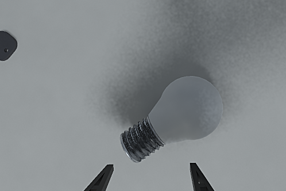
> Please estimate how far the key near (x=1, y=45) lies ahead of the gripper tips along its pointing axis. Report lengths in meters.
0.078 meters from the fingertips.
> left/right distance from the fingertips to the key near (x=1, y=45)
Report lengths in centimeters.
Probably 14.7 centimeters left.
